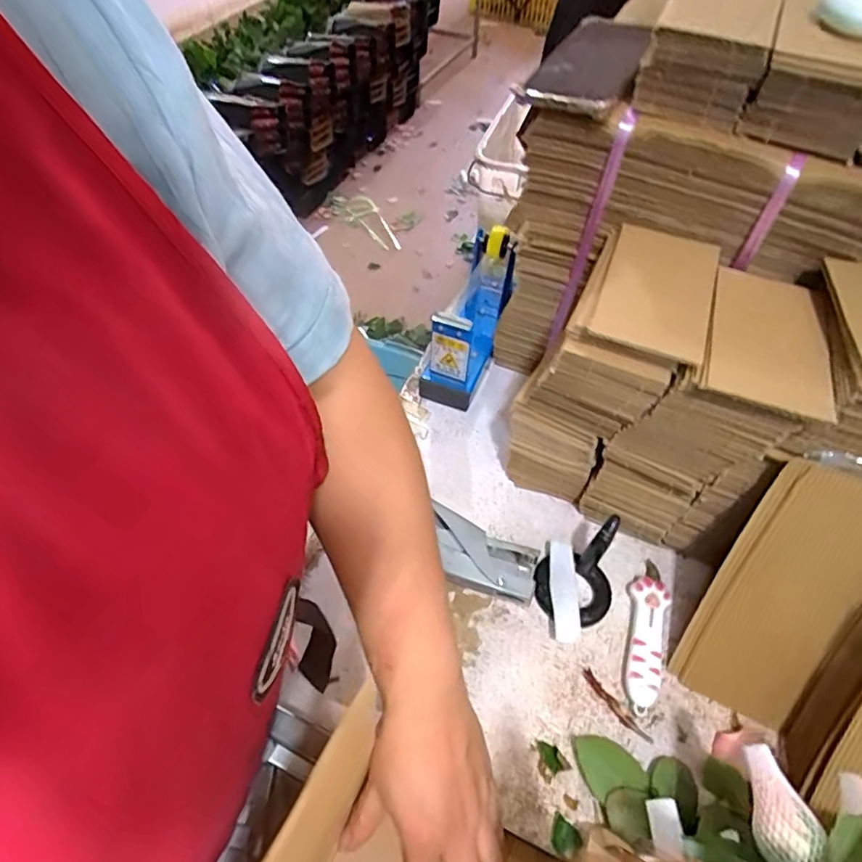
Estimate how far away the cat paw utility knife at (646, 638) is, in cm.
47.5
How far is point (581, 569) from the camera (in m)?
0.44
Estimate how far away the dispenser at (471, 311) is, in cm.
64.0
